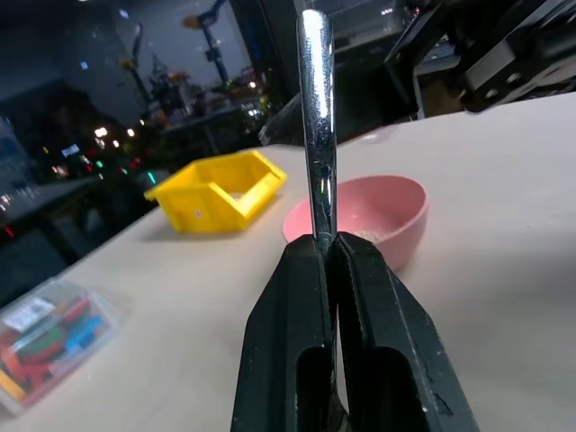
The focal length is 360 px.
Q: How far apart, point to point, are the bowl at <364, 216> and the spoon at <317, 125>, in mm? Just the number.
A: 241
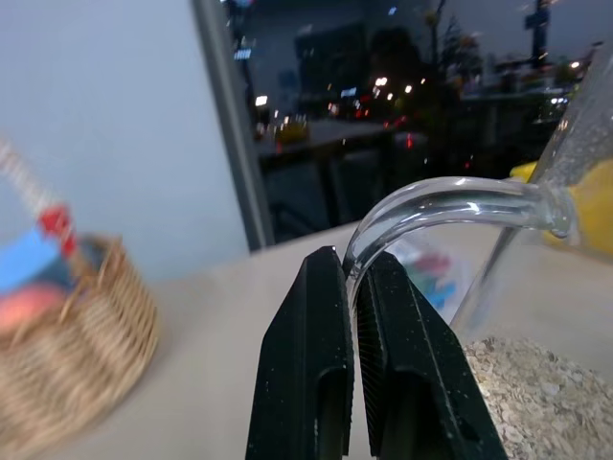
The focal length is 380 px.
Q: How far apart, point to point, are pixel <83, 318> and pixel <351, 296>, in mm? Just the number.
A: 256
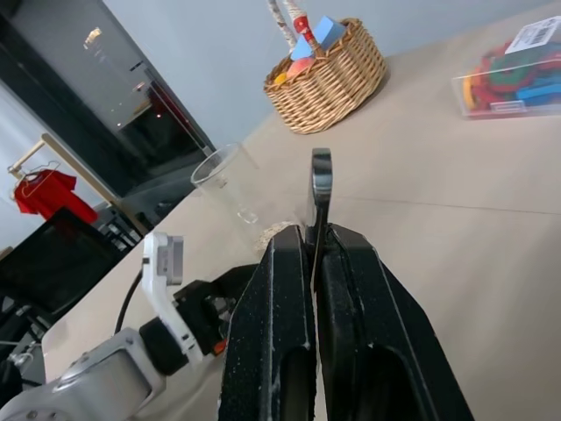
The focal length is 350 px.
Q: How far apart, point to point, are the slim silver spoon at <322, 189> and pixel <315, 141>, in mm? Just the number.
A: 497
